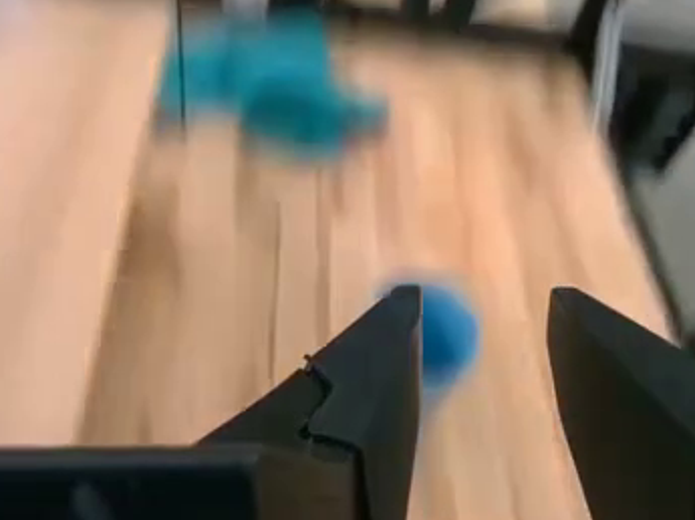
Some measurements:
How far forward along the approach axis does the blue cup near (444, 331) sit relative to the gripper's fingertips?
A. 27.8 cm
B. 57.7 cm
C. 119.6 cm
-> A.
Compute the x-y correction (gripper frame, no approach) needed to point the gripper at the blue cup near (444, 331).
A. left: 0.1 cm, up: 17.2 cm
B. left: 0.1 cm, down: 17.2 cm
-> B.
